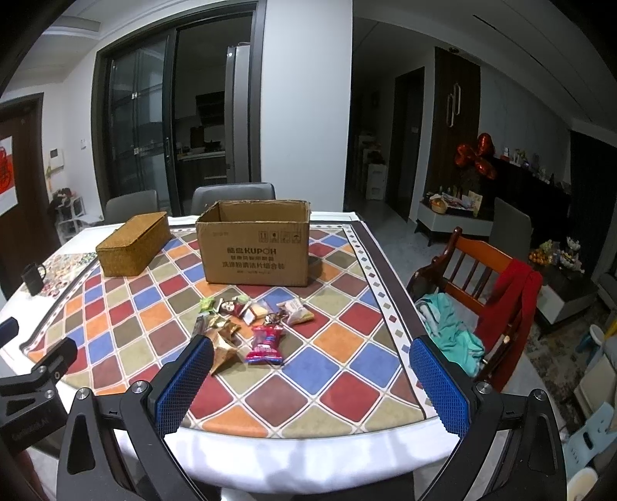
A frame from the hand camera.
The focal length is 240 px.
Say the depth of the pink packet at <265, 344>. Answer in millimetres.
348
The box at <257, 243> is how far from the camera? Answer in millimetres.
458
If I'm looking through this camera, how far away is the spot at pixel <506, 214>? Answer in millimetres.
1034
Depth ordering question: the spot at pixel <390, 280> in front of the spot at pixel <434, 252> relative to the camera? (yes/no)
Yes.
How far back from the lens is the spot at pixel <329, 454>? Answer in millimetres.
225
